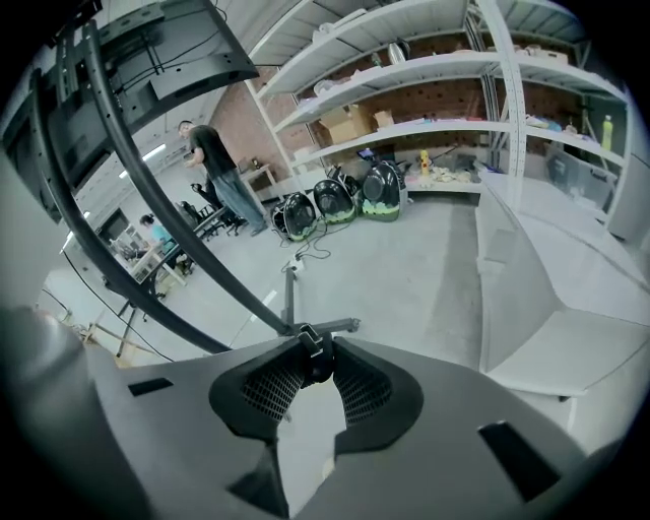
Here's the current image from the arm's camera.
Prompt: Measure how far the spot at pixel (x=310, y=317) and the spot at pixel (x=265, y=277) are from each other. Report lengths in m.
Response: About 0.61 metres

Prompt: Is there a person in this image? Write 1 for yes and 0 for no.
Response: 1

